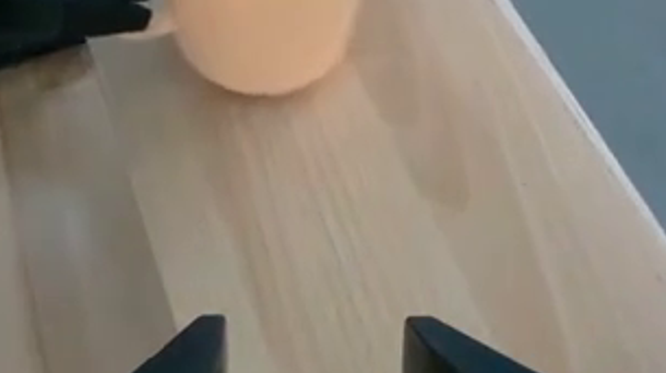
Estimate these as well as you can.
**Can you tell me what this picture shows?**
A light wooden surface with a pale orange, cup-like object at the top, a dark object at the upper left and two dark gripper tips at the bottom.

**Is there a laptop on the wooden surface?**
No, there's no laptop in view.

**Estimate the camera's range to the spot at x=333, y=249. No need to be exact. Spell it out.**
thirty centimetres

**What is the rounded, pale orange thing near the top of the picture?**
It looks like a cup or mug.

